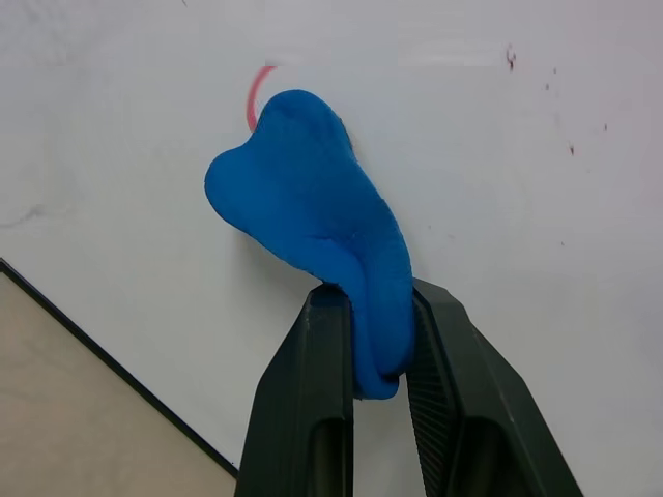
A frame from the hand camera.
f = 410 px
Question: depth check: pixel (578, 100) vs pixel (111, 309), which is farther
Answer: Pixel (111, 309)

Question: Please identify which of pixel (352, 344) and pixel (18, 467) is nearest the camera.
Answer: Pixel (352, 344)

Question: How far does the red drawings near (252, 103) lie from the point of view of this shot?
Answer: Approx. 115 millimetres

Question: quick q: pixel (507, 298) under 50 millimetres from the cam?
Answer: No

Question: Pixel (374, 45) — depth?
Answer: Approx. 103 millimetres

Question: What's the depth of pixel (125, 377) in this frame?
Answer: Approx. 153 millimetres

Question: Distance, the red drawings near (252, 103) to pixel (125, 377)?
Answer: Approx. 112 millimetres

